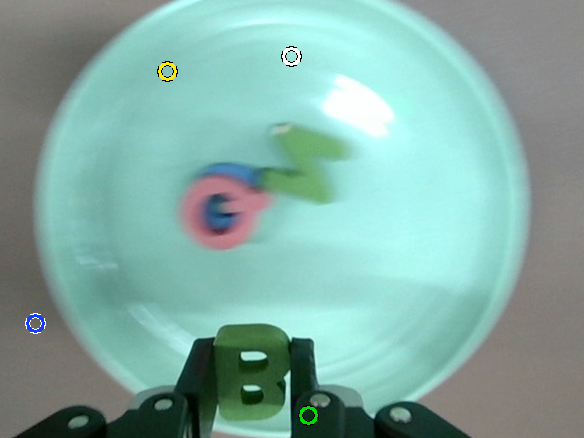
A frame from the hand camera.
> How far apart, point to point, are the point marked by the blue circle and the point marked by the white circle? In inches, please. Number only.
7.0
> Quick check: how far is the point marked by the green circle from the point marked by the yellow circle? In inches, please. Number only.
5.5
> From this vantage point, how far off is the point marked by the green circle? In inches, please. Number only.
4.5
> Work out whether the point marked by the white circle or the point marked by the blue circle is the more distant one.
point marked by the blue circle
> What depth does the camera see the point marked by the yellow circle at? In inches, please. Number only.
7.3
